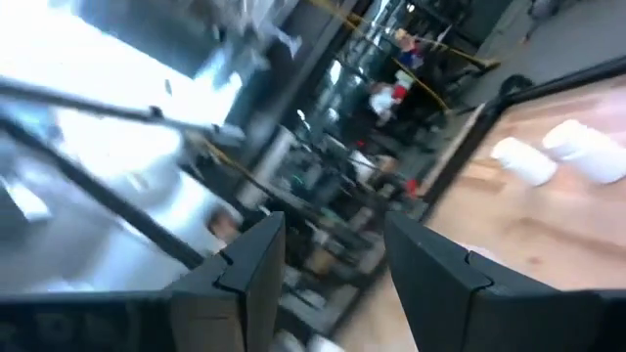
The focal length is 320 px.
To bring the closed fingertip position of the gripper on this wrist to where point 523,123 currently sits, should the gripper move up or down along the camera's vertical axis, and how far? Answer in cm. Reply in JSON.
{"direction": "up", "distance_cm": 11.9}

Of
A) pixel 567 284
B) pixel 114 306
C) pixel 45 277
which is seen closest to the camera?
pixel 114 306

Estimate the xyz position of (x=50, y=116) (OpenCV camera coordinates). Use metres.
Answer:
(-2.053, -0.470, 2.483)

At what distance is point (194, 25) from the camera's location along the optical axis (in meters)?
3.24

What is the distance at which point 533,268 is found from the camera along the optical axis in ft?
1.19

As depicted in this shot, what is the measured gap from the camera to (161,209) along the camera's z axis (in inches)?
135.26

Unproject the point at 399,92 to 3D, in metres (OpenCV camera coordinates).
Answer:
(1.190, -1.119, 4.226)

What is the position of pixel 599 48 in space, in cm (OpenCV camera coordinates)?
(201.0, -89.0, 218.9)

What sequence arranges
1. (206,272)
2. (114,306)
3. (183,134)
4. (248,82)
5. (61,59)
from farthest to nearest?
1. (248,82)
2. (183,134)
3. (61,59)
4. (206,272)
5. (114,306)

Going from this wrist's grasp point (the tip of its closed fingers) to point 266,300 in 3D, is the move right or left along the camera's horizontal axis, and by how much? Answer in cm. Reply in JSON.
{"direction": "left", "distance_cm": 2.1}

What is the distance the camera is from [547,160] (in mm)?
435

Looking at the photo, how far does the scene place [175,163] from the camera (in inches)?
142.06

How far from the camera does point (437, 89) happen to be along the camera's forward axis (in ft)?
14.29

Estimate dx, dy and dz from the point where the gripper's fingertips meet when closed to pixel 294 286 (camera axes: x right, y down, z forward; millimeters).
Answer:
(-104, 654, 1819)

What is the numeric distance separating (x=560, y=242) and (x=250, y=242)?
1.322 ft

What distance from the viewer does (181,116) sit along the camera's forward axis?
3.64m

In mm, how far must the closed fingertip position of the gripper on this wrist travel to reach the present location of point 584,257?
338

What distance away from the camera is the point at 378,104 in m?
4.25

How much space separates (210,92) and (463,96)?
132.54 inches

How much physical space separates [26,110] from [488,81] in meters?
4.59

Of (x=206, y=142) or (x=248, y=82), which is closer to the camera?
(x=206, y=142)

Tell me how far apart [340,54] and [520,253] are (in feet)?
14.43

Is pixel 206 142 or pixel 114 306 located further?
pixel 206 142

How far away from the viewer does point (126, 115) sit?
297.8 cm

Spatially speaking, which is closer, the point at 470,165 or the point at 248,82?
the point at 470,165

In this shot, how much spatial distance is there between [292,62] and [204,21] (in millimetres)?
1393

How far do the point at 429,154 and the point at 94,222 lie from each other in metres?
3.79
